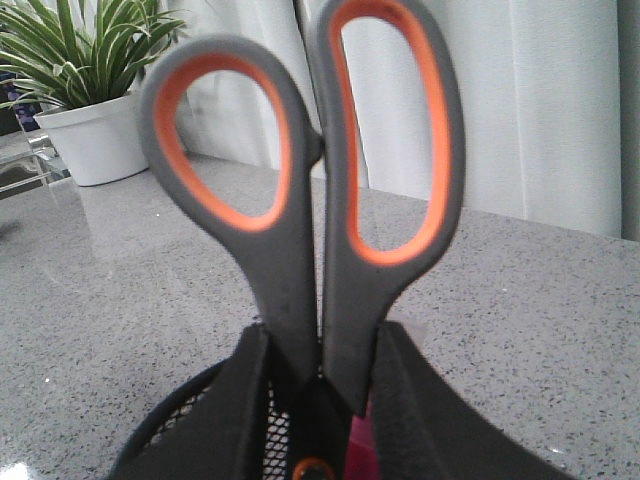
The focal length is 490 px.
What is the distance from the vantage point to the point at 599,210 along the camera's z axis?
0.377 meters

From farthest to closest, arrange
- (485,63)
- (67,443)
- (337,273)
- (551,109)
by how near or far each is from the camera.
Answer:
(485,63)
(551,109)
(67,443)
(337,273)

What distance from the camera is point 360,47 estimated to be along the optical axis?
490 millimetres

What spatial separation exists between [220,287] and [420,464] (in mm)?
362

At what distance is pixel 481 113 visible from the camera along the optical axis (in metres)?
0.455

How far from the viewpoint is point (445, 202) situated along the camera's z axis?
0.389 feet

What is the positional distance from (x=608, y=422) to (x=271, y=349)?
0.196m

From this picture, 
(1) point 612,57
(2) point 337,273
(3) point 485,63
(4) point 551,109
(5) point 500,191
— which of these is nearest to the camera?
(2) point 337,273

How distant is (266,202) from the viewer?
1.973 feet

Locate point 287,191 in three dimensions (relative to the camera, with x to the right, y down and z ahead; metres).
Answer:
(-0.008, -0.009, 0.114)

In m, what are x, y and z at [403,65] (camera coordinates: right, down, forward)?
(0.075, -0.155, 0.464)

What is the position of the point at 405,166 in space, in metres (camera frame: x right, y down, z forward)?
(0.086, -0.066, 0.513)

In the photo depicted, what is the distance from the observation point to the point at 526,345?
28.1cm

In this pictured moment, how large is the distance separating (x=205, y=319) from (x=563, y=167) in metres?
0.297

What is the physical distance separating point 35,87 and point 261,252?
870 millimetres

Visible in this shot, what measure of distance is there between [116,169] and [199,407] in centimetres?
85.0

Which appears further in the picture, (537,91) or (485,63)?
(485,63)

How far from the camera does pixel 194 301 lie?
40.2 centimetres

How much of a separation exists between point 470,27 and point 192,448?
445 millimetres

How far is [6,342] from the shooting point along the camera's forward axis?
0.398 m

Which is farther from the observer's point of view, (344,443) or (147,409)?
(147,409)

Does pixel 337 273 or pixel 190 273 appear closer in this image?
pixel 337 273

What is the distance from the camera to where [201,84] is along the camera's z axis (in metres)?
0.814
